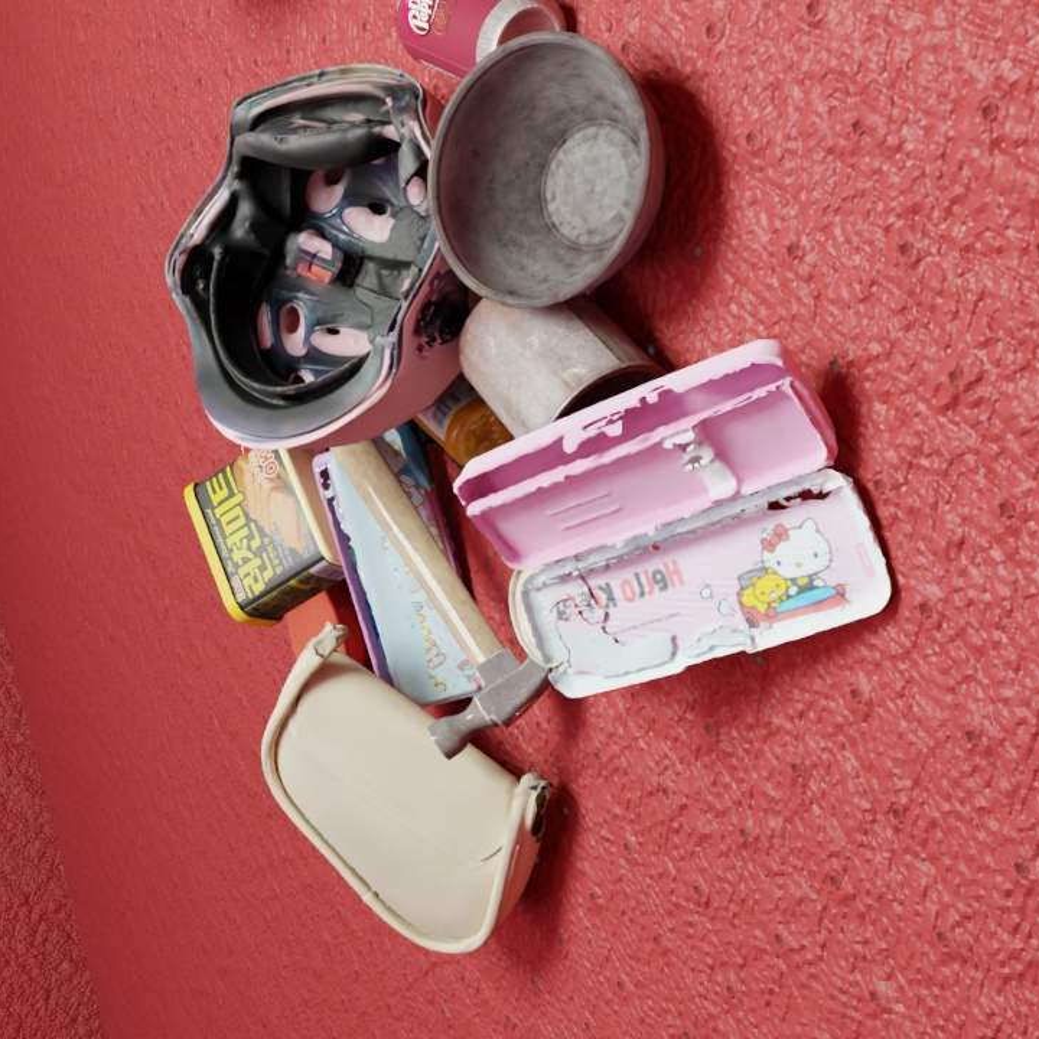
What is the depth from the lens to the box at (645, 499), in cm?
69.6
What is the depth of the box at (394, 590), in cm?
103.5
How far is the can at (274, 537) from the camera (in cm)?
109.1
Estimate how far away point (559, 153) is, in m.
0.703
